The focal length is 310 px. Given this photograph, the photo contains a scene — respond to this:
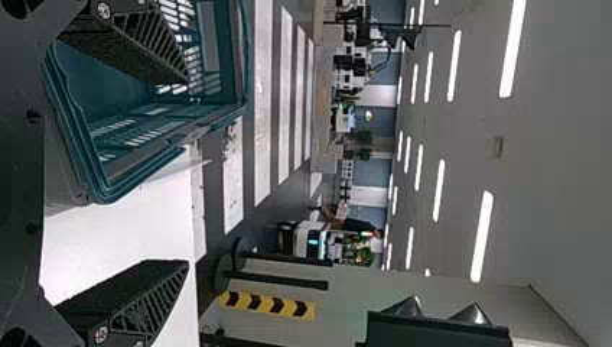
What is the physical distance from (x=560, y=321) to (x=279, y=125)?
3300 mm

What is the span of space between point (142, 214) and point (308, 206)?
6.309m

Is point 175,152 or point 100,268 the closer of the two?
point 175,152

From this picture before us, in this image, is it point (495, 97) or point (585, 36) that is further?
point (495, 97)

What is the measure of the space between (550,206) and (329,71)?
5651 mm

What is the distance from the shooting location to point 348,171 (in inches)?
491.97

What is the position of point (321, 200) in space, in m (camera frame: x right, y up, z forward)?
(0.438, -0.827, 9.205)

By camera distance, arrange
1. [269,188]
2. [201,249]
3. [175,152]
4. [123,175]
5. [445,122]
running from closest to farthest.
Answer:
1. [123,175]
2. [175,152]
3. [201,249]
4. [269,188]
5. [445,122]

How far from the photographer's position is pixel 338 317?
7.886 feet

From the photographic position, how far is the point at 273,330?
251.6 cm

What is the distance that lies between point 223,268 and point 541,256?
2.726 metres

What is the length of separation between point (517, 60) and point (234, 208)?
133.16 inches

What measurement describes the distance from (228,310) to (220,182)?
3.502 feet

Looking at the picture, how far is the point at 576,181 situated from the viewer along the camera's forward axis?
2353 millimetres

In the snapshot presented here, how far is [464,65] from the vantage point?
523.7 cm

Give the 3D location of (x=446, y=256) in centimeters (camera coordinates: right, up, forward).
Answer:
(240.1, -144.6, 532.8)

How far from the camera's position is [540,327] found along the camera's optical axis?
228.7 centimetres

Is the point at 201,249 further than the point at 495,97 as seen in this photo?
No

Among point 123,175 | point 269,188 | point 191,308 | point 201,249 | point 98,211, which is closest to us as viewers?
point 123,175

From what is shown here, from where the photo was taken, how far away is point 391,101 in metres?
11.770

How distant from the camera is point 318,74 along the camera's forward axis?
673.6 cm

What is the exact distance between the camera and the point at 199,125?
348 millimetres

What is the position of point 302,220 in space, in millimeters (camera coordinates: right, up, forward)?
(-75, -958, 6206)
